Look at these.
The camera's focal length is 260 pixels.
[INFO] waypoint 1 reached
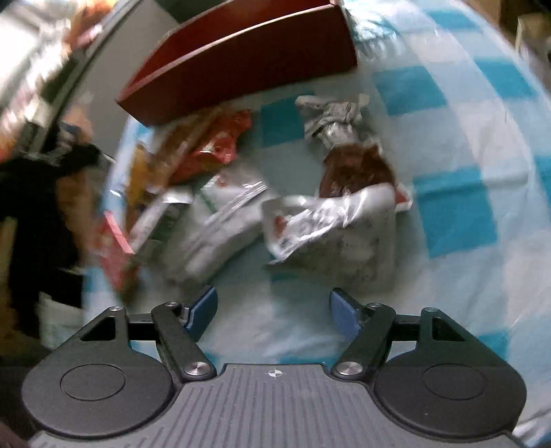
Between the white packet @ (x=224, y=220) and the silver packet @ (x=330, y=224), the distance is 84 mm.
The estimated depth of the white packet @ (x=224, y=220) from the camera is 183 mm.
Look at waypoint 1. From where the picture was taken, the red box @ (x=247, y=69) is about 195 mm away.
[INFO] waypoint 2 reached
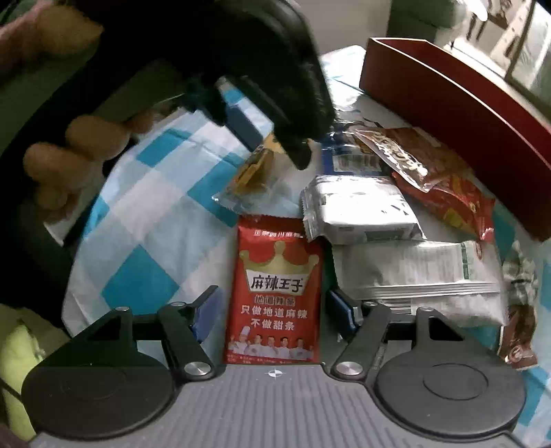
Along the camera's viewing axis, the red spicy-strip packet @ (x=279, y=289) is 153 mm out.
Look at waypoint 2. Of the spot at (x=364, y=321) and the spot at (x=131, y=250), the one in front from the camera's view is the spot at (x=364, y=321).
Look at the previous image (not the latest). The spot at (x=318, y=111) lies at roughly 192 mm from the camera.
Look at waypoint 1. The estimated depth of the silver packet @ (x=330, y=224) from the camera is 130 mm.
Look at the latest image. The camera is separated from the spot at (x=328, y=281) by 158 mm.
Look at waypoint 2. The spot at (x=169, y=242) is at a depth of 180 mm.
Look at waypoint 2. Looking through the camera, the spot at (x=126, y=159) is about 241 mm away.
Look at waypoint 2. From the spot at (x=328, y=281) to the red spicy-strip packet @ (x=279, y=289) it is 31 mm.
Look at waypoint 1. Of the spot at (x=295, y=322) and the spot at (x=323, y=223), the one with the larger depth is the spot at (x=295, y=322).
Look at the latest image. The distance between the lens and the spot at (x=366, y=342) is 70 mm.
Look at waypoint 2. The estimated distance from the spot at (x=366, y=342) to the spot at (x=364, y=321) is 14 mm.
